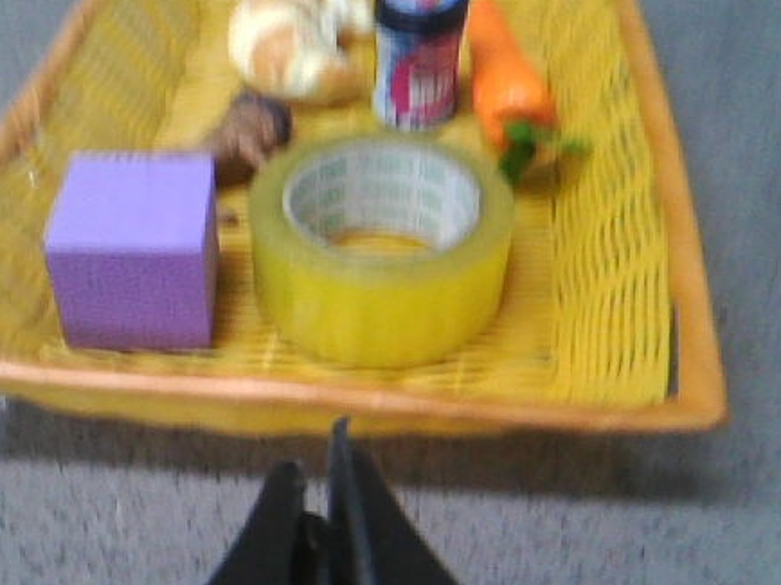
Q1. With the gripper at the image centre, which of its sides is less likely to bump the purple sponge block at (130, 236), left or right?
A1. Right

Q2. To slide the yellow basket at (603, 341) to the nearest side edge of the photo, which way should it move, left or right?
A2. Right

Q3. Which of the toy carrot at (515, 107) or the tape at (355, 308) does not have the other one to its right, from the camera's view?
A3. The toy carrot

Q4. Would moving the toy carrot at (515, 107) leftward in the camera view bring it horizontally closer to the purple sponge block at (130, 236)?
A4. Yes

Q5. Looking at this photo's reflection in a mirror, which side of the picture is the yellow basket at (603, 341) on, left or right?
A5. Left

Q6. Treating the picture as a map oriented with north at the top, which is further south: the toy carrot at (515, 107) or the purple sponge block at (130, 236)?
A6. The purple sponge block

